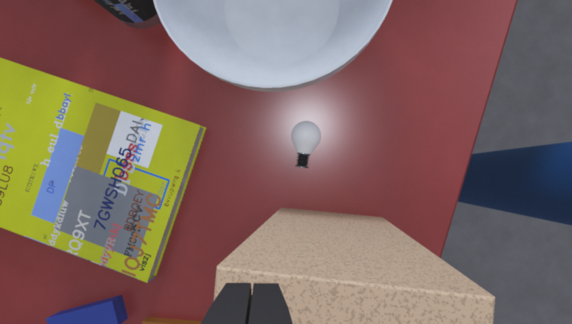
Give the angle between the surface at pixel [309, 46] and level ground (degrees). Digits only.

0

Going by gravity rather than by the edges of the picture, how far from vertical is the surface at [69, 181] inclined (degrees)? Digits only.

90

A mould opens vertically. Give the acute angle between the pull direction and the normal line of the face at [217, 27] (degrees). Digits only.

43

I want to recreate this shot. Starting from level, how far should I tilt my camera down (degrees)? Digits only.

85

